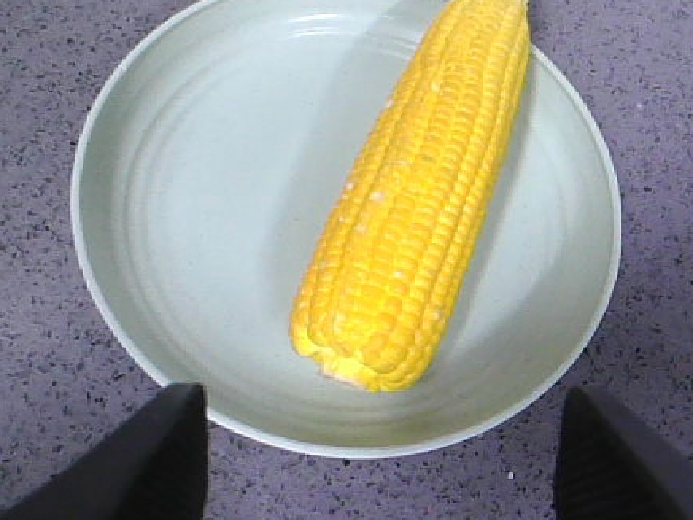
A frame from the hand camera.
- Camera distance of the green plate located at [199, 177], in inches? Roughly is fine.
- 12 inches
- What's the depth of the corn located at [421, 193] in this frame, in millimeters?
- 249 millimeters
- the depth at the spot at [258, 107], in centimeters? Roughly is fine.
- 31 centimeters
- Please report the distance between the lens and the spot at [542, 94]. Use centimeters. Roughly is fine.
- 31 centimeters
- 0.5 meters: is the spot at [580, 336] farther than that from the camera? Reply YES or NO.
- NO
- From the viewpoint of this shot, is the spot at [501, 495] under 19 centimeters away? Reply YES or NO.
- NO
